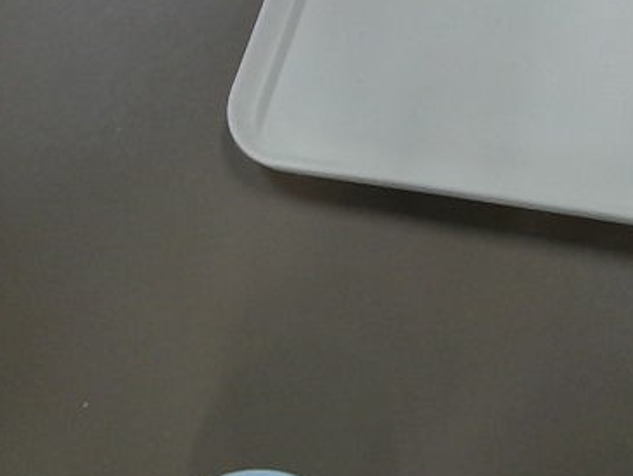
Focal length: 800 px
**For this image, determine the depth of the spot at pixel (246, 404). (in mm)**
323 mm.

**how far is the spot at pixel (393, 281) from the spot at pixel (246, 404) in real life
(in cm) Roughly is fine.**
Somewhere around 8 cm.

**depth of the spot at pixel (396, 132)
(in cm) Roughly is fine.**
About 34 cm.

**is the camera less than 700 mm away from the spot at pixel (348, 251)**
Yes

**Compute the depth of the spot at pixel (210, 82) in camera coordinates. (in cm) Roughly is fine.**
Somewhere near 38 cm.

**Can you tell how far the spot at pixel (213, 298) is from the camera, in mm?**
It's roughly 343 mm from the lens.

